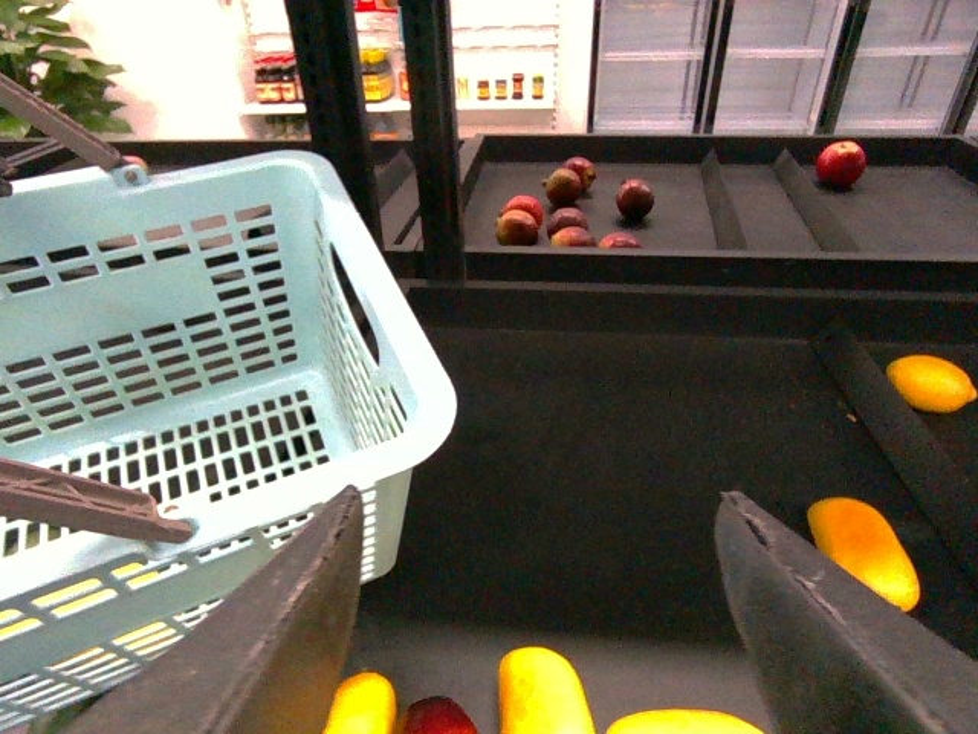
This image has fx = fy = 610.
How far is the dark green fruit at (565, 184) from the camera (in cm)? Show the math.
Real size ≈ 7.6 cm
Endpoints: (550, 200), (576, 174)
Size in pixels = √((576 − 550)² + (200 − 174)²) = 37 px
Depth = focal length × real size ÷ size in pixels = 610 × 7.6 ÷ 37 = 125.3 cm
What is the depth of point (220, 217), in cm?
43.4
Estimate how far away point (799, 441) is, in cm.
71.4
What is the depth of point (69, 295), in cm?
42.1
